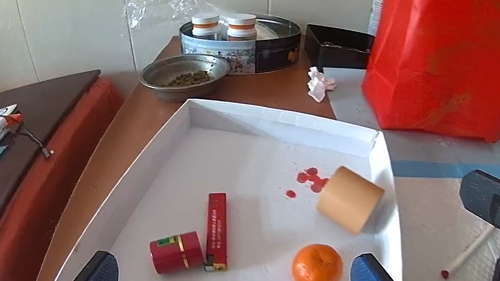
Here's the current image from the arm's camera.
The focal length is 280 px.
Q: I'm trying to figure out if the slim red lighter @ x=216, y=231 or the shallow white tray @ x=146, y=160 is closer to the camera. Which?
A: slim red lighter
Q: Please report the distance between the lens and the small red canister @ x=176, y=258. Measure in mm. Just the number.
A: 212
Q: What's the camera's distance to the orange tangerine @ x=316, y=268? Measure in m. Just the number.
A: 0.198
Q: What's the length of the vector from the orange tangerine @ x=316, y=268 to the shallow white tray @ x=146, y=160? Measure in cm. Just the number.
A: 19.9
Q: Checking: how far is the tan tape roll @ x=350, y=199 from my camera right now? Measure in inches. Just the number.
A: 9.0
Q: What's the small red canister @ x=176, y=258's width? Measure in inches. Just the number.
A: 1.1
